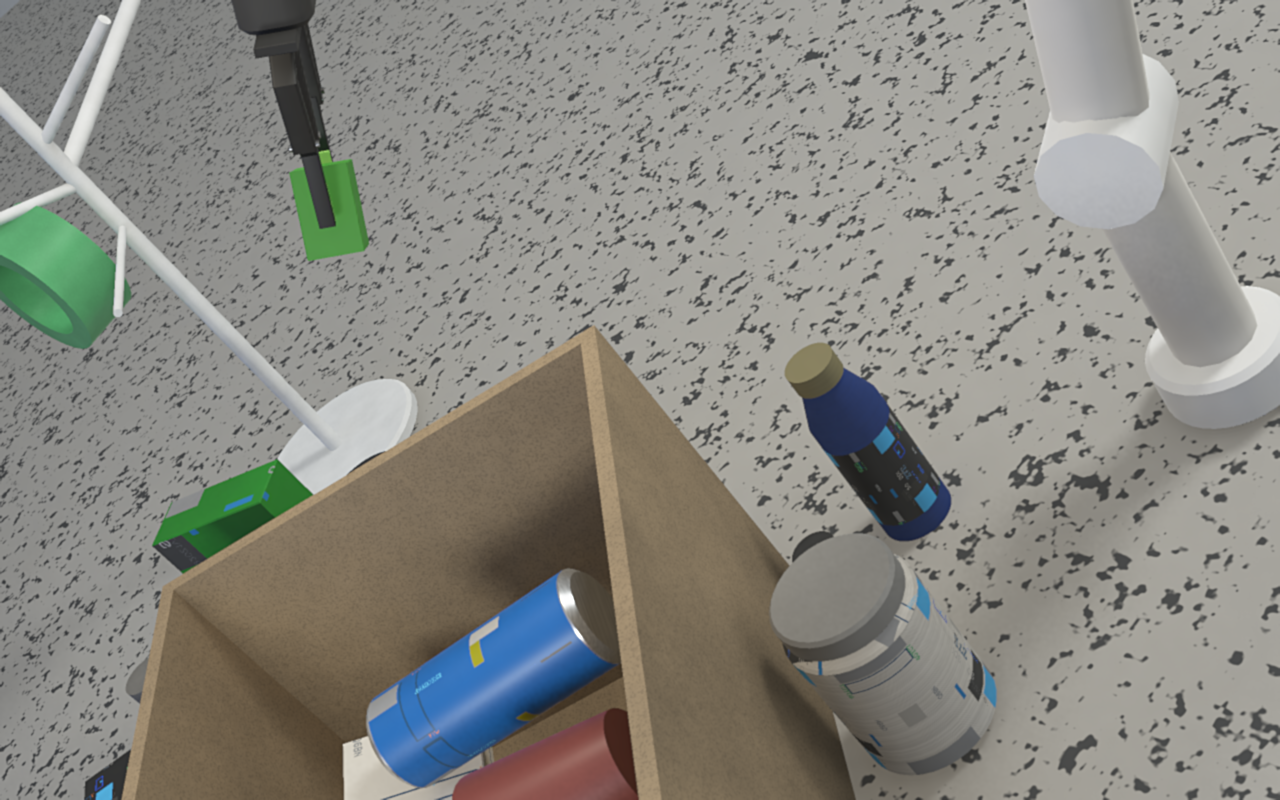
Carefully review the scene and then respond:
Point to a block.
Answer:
(343, 209)

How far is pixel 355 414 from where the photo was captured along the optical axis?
148.8cm

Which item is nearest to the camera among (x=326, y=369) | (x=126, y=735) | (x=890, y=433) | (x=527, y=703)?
(x=527, y=703)

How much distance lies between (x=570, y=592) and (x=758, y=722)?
0.354 ft

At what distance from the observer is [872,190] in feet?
4.26

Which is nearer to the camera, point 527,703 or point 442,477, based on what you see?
point 527,703

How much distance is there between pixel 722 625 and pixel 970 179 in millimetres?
503

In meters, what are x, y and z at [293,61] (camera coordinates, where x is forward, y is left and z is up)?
(0.983, 0.195, 0.190)

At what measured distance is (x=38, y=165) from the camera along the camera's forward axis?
2.69 metres

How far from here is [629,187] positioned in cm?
152.3

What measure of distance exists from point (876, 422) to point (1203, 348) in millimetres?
177

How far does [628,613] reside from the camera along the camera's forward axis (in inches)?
29.51

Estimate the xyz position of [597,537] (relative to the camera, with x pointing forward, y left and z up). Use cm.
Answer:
(100.7, 2.4, -7.9)

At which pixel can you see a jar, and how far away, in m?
(883, 654), 0.831 m

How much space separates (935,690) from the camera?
85.3 cm

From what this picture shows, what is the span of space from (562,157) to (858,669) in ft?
2.96

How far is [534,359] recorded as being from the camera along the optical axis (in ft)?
4.62

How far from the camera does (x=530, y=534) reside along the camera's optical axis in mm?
1001

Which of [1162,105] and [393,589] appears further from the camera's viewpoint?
[393,589]
